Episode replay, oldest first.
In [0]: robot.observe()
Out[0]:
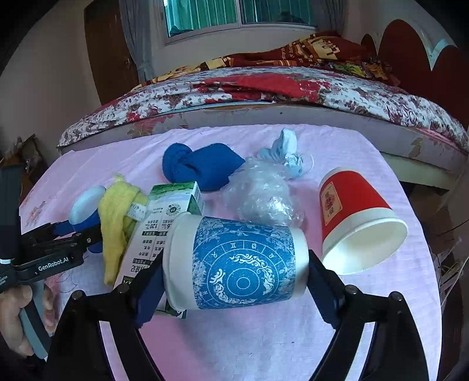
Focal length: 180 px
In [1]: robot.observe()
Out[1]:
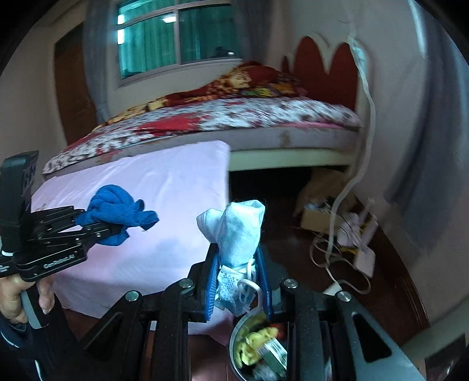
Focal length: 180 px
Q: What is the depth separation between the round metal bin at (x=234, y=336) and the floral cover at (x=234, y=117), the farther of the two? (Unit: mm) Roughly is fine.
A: 372
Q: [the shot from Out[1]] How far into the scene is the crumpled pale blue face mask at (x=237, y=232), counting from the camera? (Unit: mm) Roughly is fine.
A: 94
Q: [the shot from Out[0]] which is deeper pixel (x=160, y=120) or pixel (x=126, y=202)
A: pixel (x=160, y=120)
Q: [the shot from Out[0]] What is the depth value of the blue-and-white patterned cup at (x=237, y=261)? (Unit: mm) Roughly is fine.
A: 97
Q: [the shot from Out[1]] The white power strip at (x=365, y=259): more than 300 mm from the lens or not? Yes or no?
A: yes
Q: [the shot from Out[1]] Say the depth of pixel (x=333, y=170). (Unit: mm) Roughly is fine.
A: 890
